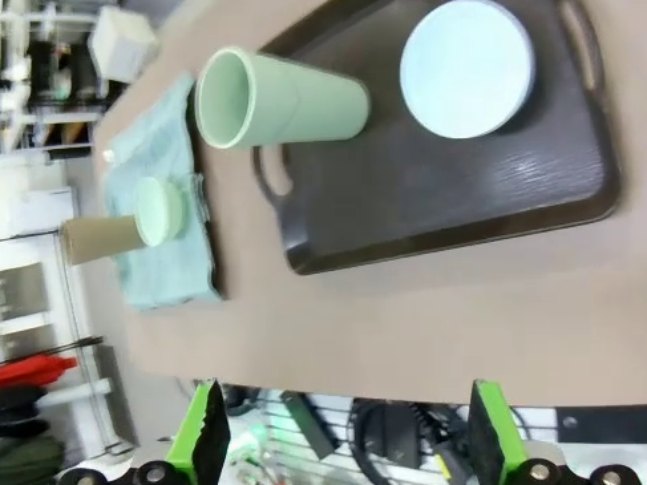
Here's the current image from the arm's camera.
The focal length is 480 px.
- The surface at (509, 355) from the surface at (323, 348), distance?
Options: 9.9in | 15.1in | 23.2in
- 9.9in
- The surface at (294, 122) from the surface at (245, 480), distance?
Options: 22.5in | 32.0in
- 32.0in
- The surface at (20, 178) from the surface at (56, 25), distance?
Options: 46.6in | 65.2in
- 65.2in
- I'm checking: the surface at (294, 122) further than 40in from the camera?
Options: No | Yes
- No
- Which of the surface at (245, 480) and the surface at (20, 178) is at the greater distance from the camera?
Options: the surface at (245, 480) | the surface at (20, 178)
- the surface at (20, 178)
- distance from camera to the surface at (509, 355)?
Options: 16.6in | 29.0in | 50.8in | 9.4in
- 16.6in
- does the surface at (408, 253) sit closer to the lens than the surface at (323, 348) does
Options: No | Yes
- Yes
